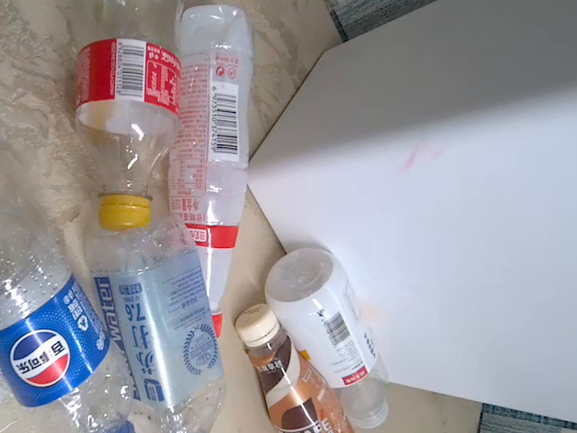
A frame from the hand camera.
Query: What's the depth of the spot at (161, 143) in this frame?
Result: 258 mm
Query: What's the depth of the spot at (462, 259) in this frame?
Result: 344 mm
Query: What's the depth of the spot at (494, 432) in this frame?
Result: 869 mm
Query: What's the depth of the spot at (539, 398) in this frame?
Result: 400 mm
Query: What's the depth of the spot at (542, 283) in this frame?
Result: 328 mm
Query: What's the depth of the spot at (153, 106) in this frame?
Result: 245 mm
